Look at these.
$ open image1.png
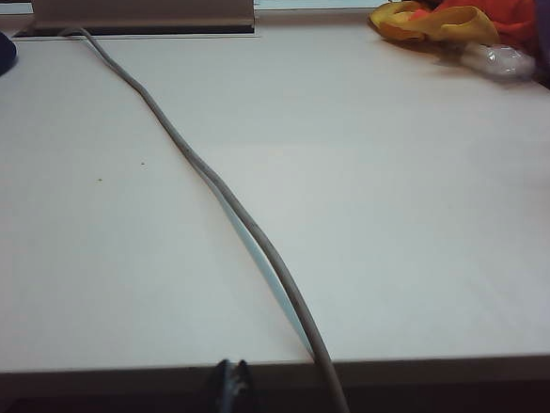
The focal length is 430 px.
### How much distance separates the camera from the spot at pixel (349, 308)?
246 mm.

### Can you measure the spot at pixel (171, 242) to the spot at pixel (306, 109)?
229 mm.

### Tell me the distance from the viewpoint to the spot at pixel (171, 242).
292 mm.

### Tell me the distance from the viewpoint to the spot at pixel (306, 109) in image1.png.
452 mm.

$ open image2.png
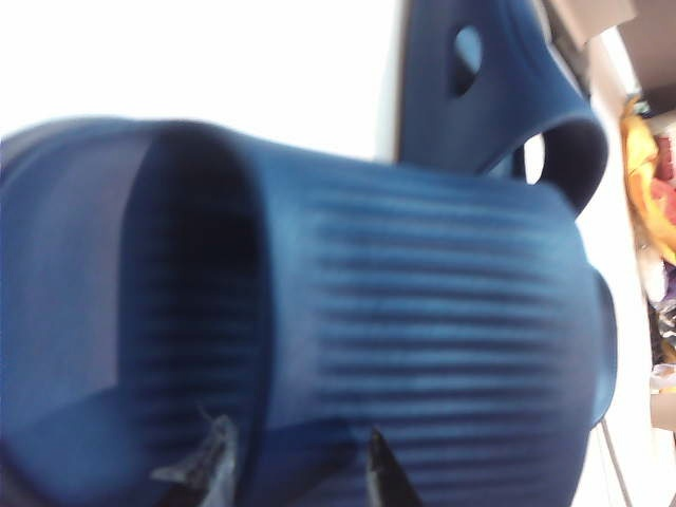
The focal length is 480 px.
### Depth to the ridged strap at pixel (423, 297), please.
111 mm.

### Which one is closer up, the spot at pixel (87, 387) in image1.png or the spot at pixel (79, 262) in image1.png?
The spot at pixel (87, 387) in image1.png.

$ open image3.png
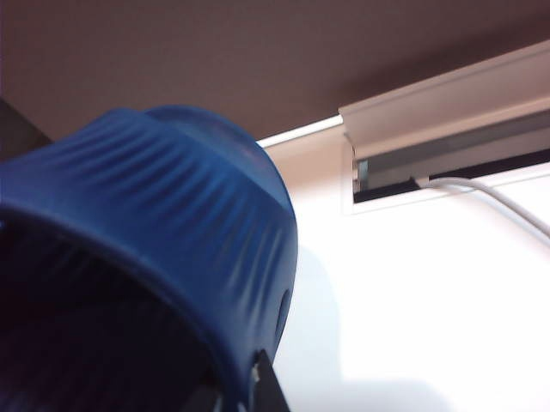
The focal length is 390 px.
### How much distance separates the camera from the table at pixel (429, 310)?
311 mm.

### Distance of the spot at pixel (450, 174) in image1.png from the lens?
353 mm.

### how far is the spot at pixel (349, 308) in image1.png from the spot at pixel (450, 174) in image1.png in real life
170 mm.

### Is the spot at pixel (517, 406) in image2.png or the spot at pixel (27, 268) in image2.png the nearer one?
The spot at pixel (27, 268) in image2.png.

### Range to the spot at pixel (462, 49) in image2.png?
229 mm.

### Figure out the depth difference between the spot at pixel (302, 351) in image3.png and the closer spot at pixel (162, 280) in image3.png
263 mm.

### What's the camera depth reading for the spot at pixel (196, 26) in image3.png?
414 mm.

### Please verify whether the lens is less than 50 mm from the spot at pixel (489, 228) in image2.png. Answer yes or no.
No.

